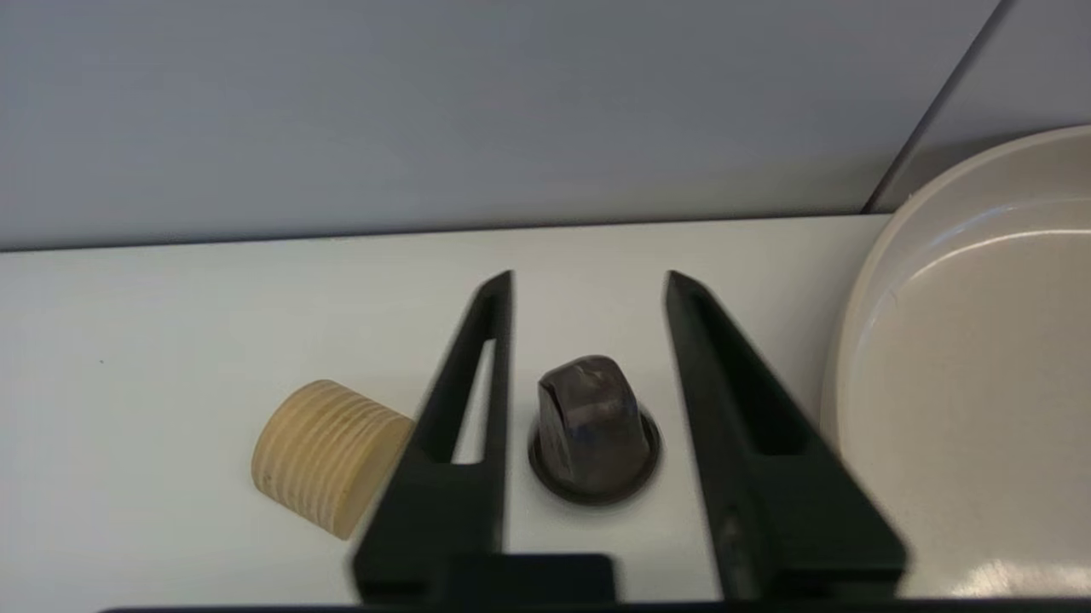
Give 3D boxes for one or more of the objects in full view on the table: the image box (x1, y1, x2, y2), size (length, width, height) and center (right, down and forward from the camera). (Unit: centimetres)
dark metallic knob: [529, 356, 661, 505], [3.4, 3.3, 2.6], [1.3, 3.6, 15.1] cm
ridged wooden cylinder: [251, 380, 414, 540], [3.5, 3.4, 1.9], [-6.1, 4.2, 15.7] cm

